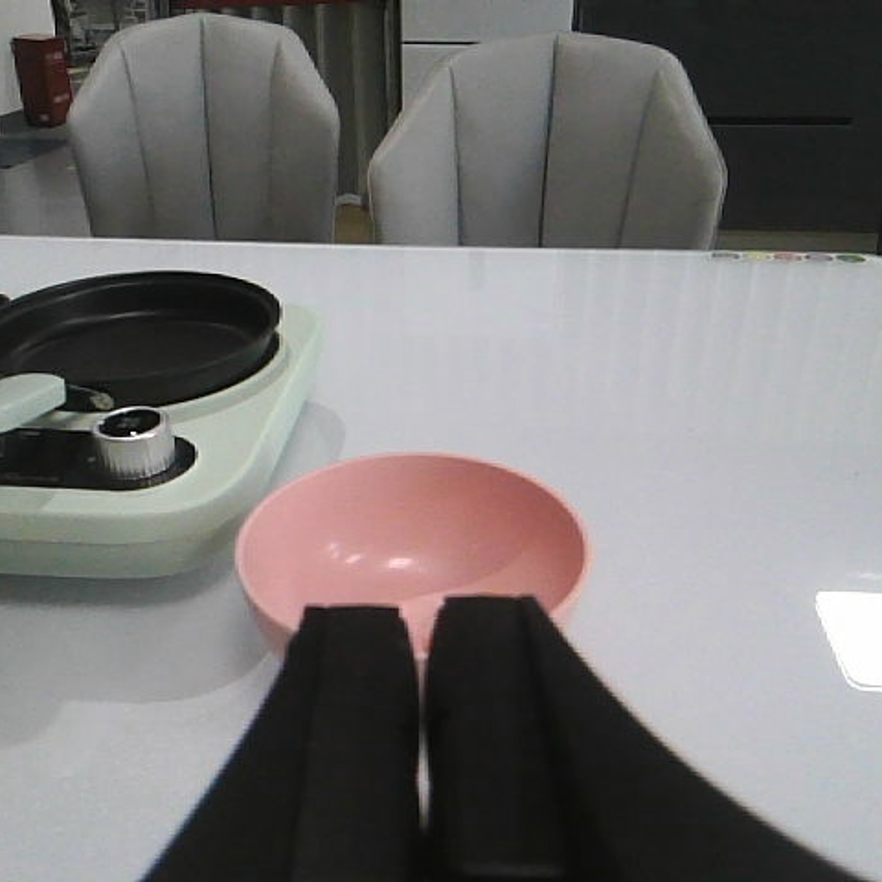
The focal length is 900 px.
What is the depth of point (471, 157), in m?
1.29
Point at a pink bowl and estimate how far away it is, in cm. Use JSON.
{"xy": [407, 531], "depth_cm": 39.6}
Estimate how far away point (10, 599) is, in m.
0.40
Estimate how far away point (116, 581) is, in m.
0.41
